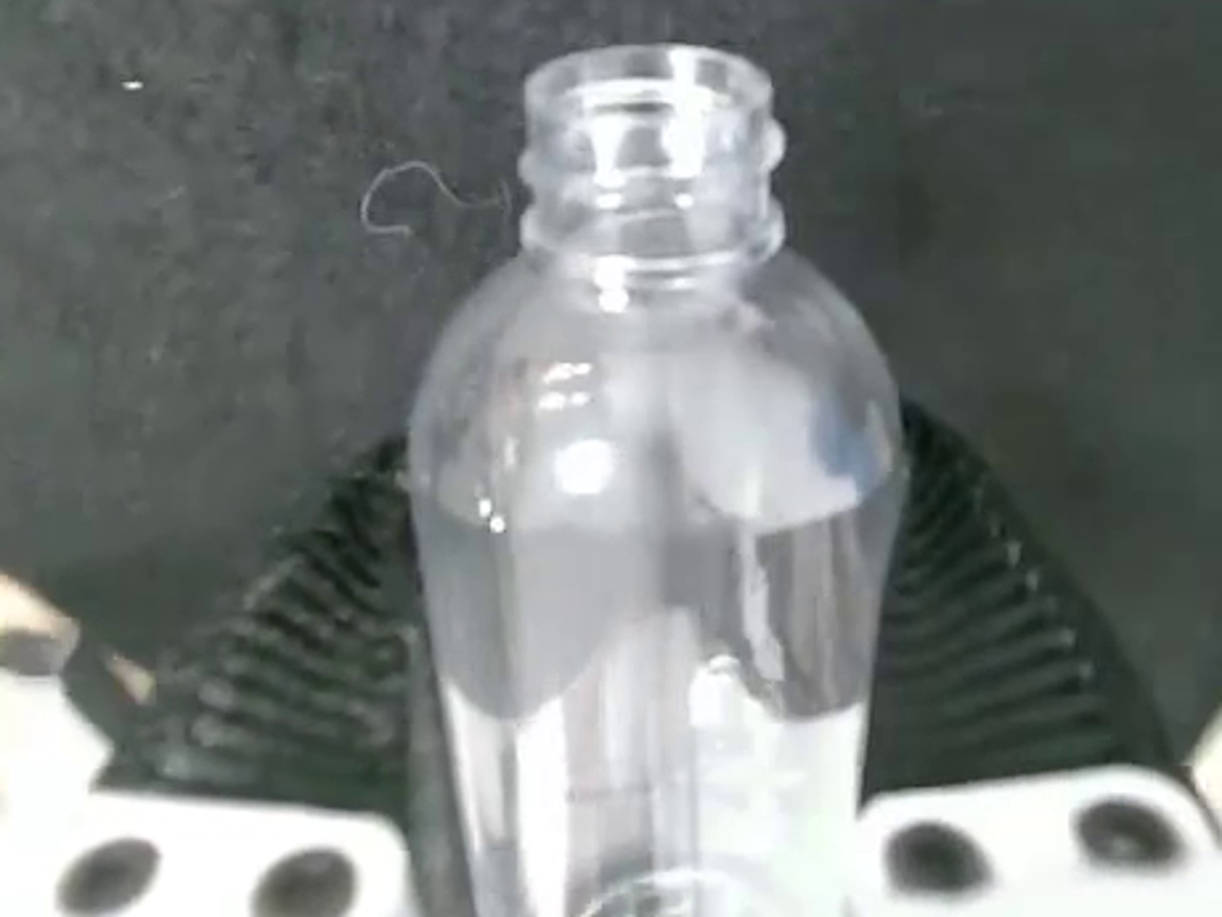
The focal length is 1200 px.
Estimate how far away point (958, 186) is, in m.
0.144
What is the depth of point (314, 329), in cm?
15.8
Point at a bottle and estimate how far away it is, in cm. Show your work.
Position in the image: (661, 459)
Endpoints: (412, 490), (902, 490)
Apparent size = 902 - 412 = 490 px
True size ~ 4.6 cm
Distance = focal length * true size / apparent size = 1200 * 4.6 / 490 = 11.3 cm
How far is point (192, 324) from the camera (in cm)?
15.8
